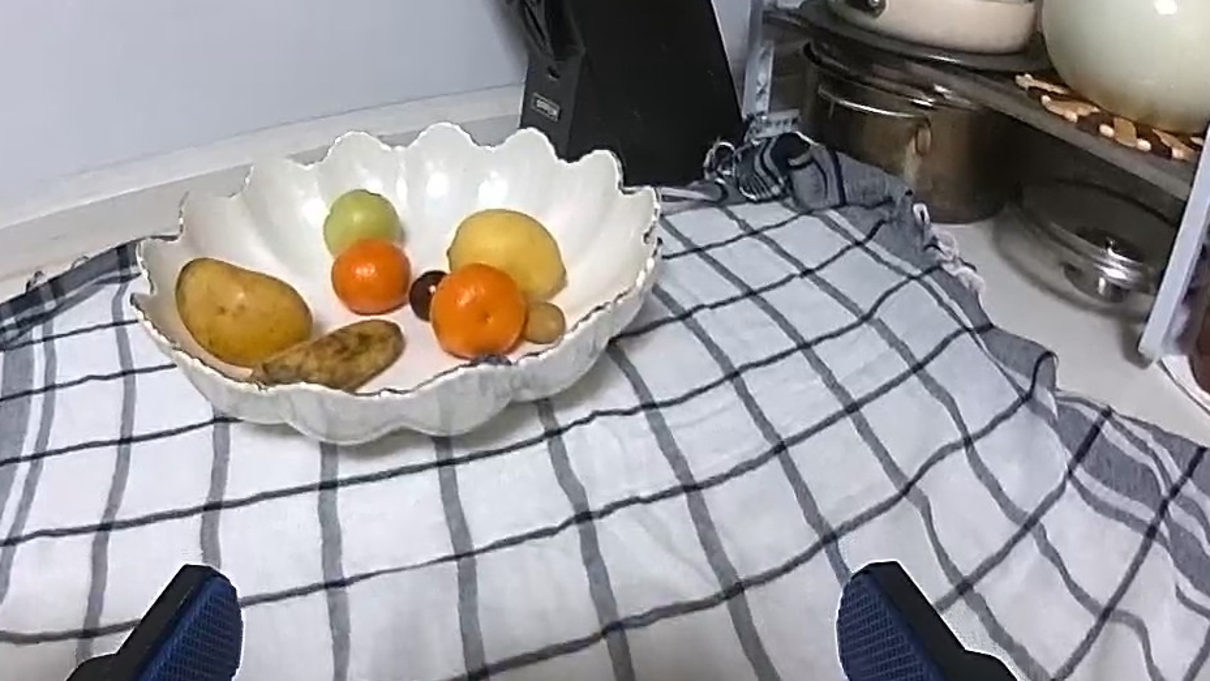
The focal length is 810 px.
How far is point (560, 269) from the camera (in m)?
0.451
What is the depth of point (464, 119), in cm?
62.4
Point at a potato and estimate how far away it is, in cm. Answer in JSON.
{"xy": [241, 309], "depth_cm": 39.0}
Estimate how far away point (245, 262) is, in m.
0.480
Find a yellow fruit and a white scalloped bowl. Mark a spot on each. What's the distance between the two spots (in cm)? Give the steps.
Yellow fruit: pixel (509, 253), depth: about 42.9 cm
White scalloped bowl: pixel (604, 231), depth: about 46.6 cm
Difference across the image: about 5.7 cm
Depth difference = 46.6 - 42.9 = 3.7 cm
Straight-line distance = sqrt(difference across the image^2 + depth difference^2) = sqrt(5.7^2 + 3.7^2) = 6.8 cm
